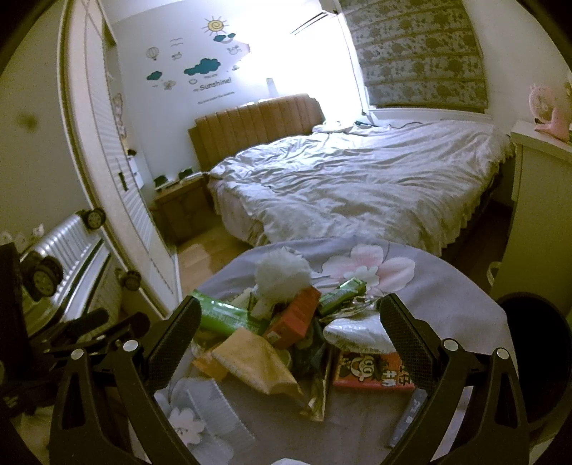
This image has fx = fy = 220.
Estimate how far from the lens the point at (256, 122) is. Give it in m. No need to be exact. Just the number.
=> 2.1
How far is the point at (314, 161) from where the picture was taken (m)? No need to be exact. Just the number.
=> 1.5
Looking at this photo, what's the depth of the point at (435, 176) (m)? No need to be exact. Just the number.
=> 0.7
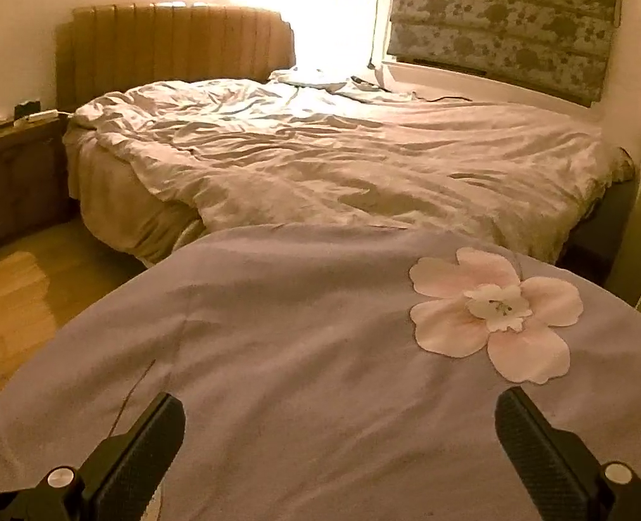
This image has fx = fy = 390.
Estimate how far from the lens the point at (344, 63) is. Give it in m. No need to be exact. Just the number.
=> 2.2
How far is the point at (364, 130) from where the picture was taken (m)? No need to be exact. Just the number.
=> 1.5
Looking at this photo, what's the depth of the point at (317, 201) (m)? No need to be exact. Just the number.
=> 0.6
